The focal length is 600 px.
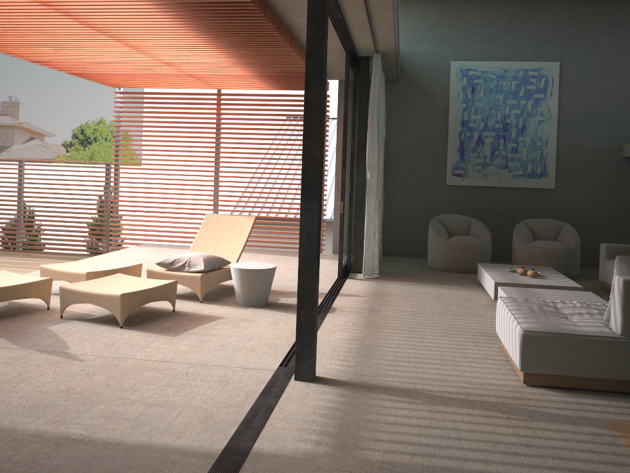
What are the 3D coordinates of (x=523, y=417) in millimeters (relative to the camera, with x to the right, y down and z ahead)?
(1168, 1009, 3465)

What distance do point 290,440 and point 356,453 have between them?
340 mm

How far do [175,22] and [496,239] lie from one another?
6394mm

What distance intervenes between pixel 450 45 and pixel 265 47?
4197 mm

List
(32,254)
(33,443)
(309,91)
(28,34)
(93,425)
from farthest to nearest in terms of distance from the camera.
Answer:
1. (32,254)
2. (28,34)
3. (309,91)
4. (93,425)
5. (33,443)

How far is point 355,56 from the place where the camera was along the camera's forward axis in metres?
7.82

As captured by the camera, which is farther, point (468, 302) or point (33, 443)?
point (468, 302)

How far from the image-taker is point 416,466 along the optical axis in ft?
9.37

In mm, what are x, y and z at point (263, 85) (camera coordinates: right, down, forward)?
(-847, -2470, 9596)

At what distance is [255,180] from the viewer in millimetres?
14955

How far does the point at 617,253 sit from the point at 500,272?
1.66 metres

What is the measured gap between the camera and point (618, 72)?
935 centimetres

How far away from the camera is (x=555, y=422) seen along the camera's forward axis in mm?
3415

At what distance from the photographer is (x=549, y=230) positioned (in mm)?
8785

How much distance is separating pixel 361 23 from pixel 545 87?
15.2ft

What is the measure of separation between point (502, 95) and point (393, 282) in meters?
4.09

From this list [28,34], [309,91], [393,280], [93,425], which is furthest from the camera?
[393,280]

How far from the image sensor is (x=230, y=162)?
10486mm

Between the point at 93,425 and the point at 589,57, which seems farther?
the point at 589,57

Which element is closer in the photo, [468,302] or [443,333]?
[443,333]

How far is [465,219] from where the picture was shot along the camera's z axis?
920cm

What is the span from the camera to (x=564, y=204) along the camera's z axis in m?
9.68

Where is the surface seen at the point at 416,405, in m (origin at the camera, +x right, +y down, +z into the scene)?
(0.59, 0.98, 3.59)
